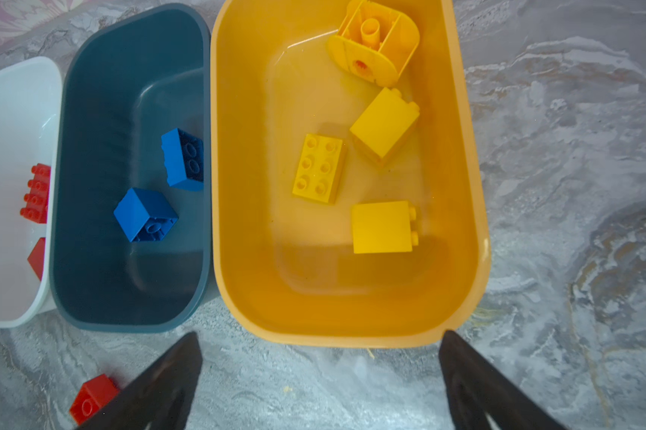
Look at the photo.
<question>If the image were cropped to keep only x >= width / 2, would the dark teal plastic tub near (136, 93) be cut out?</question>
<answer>Yes</answer>
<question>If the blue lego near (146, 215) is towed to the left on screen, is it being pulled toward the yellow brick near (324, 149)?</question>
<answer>No</answer>
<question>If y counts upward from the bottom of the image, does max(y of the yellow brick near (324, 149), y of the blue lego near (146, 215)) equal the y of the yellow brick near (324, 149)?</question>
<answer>Yes</answer>
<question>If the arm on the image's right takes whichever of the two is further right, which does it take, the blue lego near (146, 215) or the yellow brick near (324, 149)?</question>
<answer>The yellow brick</answer>
